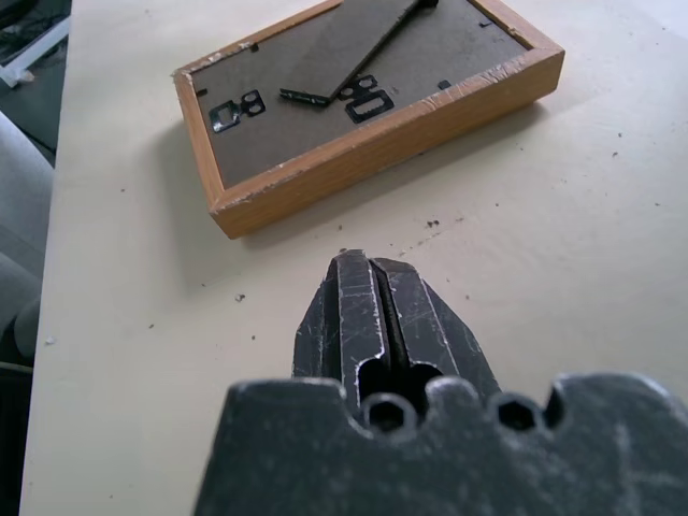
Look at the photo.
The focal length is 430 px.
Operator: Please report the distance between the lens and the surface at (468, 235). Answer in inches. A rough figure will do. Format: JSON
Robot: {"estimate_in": 6}
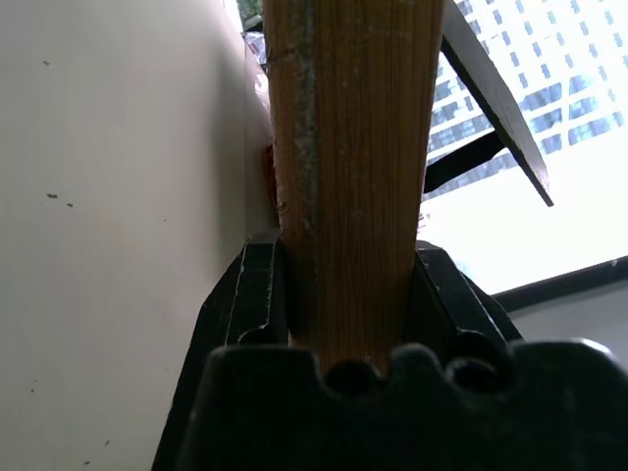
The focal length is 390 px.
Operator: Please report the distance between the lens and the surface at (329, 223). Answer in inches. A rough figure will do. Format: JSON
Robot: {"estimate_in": 3}
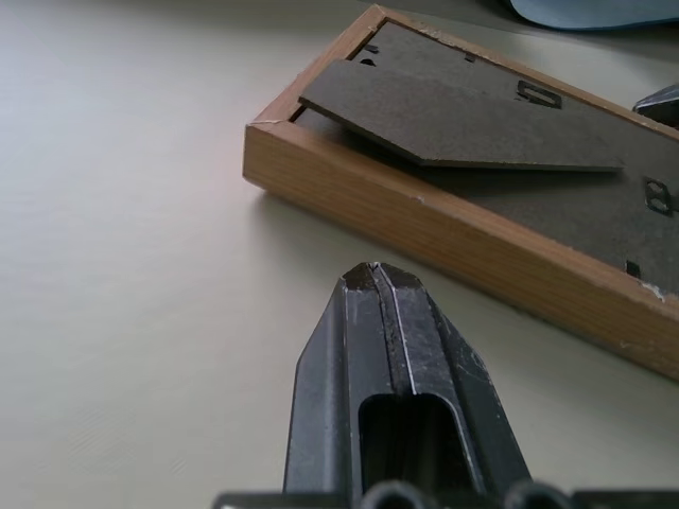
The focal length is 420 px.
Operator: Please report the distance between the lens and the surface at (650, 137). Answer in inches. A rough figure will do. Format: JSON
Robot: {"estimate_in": 7}
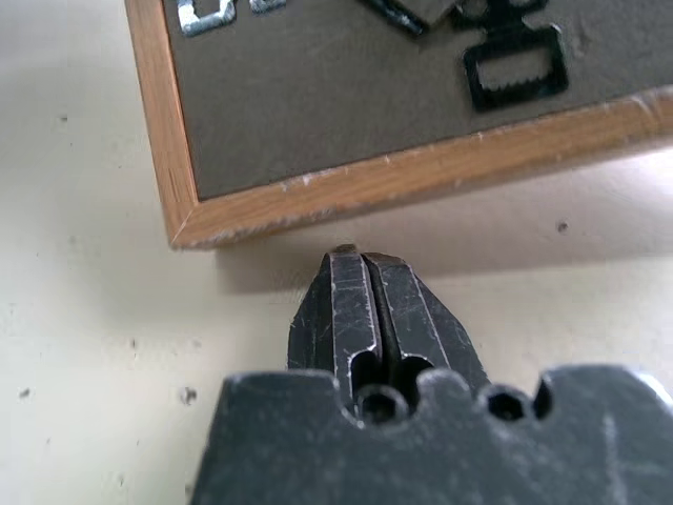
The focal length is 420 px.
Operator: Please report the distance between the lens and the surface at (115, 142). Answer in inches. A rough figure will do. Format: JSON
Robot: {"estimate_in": 6}
